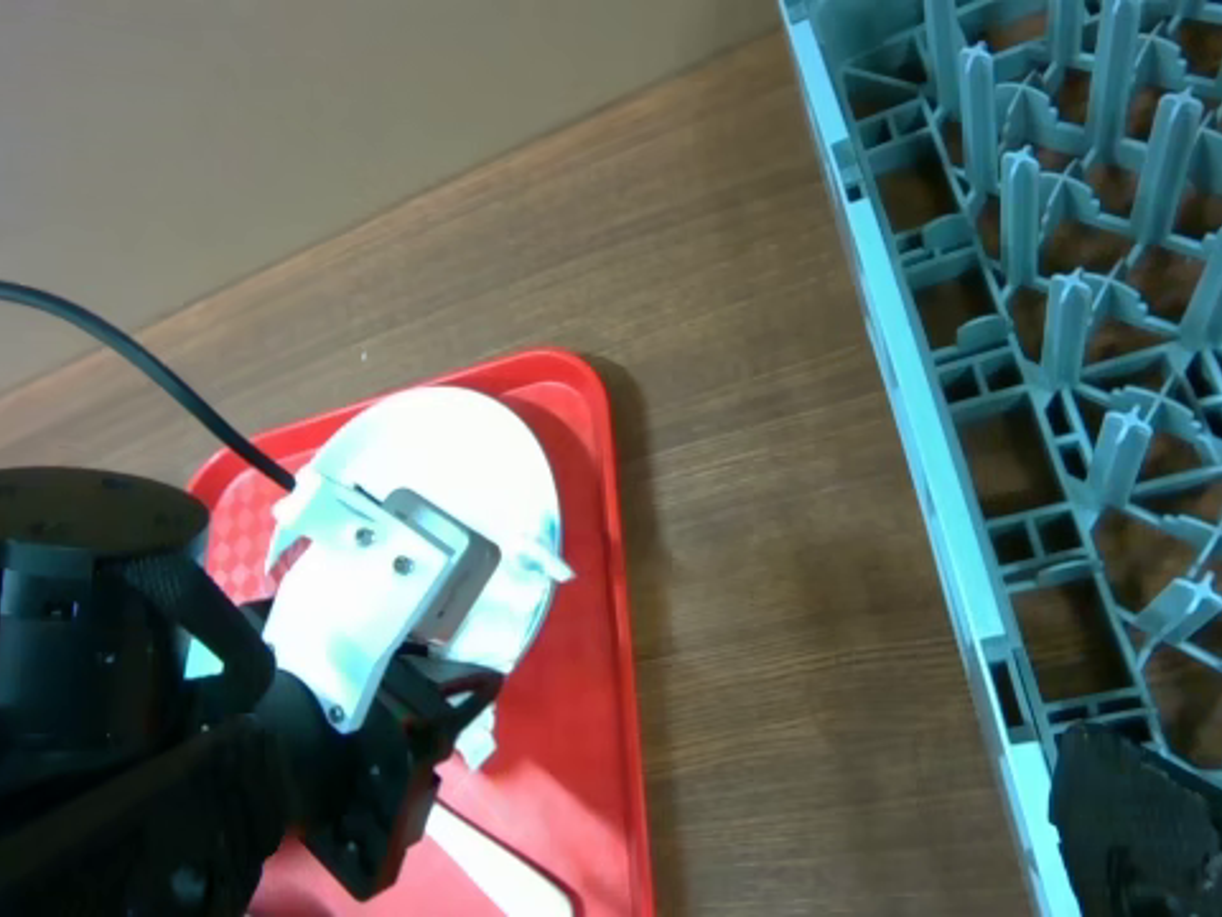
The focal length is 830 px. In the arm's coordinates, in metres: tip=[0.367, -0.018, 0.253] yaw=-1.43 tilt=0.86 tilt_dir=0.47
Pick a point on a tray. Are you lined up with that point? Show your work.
Tray: pixel (599, 640)
Where the gripper would land if lowered vertically: (900, 770)
Offset right in the picture ≈ -0.132 m
Offset up in the picture ≈ 0.058 m
Picture right, in the arm's axes = (cos(yaw), sin(yaw)) = (cos(-1.43), sin(-1.43)) = (0.140, -0.990)
Picture up, in the arm's axes = (-sin(yaw), cos(yaw)) = (0.990, 0.140)
Move = offset right × picture right + offset up × picture up = -0.132 × (0.140, -0.990) + 0.058 × (0.990, 0.140) = (0.039, 0.139) m
New position = tip + move = (0.367, -0.018) + (0.039, 0.139) = (0.406, 0.121) m
Length of the move = √(0.039² + 0.139²) = 0.144 m
Lined up (within 0.02 m)? 0.144 ≥ 0.02, so no
